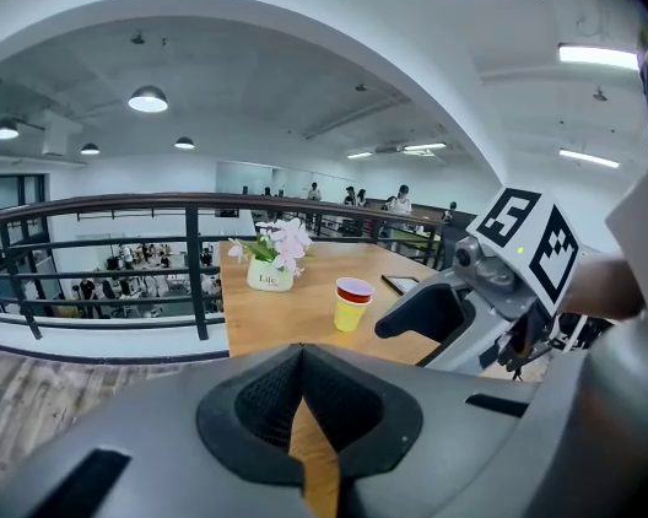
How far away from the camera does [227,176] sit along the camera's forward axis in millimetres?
5169

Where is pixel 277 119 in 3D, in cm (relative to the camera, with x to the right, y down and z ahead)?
(-121.6, -400.9, 443.5)

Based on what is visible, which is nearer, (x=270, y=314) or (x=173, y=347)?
(x=270, y=314)

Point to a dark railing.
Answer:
(90,210)

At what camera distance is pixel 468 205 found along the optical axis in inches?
180.27

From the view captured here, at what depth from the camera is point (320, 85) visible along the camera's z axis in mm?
2954

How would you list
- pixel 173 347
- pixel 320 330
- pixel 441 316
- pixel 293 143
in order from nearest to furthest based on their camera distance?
pixel 441 316 → pixel 320 330 → pixel 173 347 → pixel 293 143

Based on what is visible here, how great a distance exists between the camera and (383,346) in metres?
0.341

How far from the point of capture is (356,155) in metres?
6.039

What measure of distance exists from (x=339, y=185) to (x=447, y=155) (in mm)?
3624

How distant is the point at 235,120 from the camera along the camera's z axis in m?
4.127

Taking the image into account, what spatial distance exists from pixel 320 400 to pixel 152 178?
660.5 cm

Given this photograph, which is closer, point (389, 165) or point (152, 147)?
point (152, 147)

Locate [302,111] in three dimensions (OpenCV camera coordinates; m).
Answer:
(-0.458, -3.857, 4.031)

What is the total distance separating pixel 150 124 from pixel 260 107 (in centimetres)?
307.2

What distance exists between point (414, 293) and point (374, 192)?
22.122ft

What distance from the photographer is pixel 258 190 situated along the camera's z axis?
229.15 inches

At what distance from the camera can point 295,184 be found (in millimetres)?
5885
